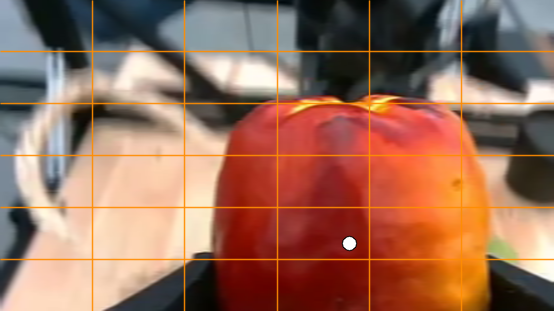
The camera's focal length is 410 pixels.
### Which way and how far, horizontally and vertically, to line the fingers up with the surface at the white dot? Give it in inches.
left: 0.1, then up: 0.9

